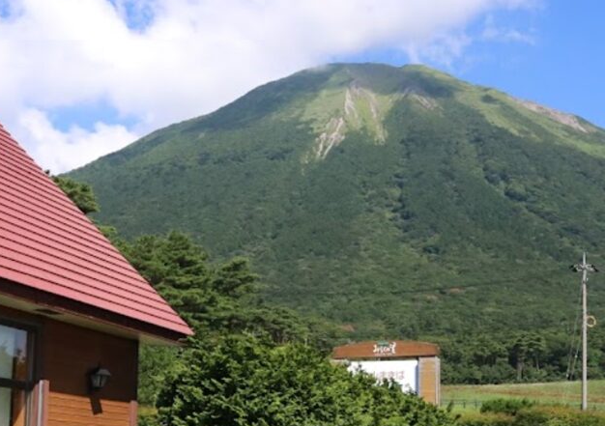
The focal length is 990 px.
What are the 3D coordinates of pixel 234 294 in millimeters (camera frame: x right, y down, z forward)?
(-4462, 5322, 64681)

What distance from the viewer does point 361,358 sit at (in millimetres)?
33897

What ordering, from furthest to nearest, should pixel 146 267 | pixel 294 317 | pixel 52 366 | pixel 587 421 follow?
1. pixel 294 317
2. pixel 146 267
3. pixel 587 421
4. pixel 52 366

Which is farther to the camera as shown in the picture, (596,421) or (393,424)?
(596,421)

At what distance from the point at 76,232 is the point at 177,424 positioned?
9.22ft

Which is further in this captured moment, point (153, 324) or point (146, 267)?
point (146, 267)

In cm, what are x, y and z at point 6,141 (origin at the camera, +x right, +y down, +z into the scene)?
(-407, -98, 1365)

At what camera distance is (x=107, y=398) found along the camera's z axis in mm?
12268

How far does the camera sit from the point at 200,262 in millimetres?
58253

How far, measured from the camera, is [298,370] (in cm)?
1217

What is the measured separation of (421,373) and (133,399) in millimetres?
20343

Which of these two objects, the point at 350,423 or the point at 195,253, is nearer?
the point at 350,423

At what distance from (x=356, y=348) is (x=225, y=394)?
23.4m

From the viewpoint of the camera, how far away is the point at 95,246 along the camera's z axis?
1267 centimetres

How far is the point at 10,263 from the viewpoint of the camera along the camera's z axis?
33.4ft

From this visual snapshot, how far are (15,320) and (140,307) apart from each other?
189cm

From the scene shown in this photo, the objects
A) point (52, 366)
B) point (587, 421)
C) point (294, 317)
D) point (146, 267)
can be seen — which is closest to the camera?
point (52, 366)

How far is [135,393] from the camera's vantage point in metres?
13.0

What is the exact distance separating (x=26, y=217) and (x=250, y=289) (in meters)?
54.5

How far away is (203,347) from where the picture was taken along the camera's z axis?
1244cm

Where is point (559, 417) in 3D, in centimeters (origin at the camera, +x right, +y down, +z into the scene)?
(865, 691, 3326)

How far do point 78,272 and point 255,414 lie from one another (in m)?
2.64

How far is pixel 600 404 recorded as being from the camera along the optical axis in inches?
3000
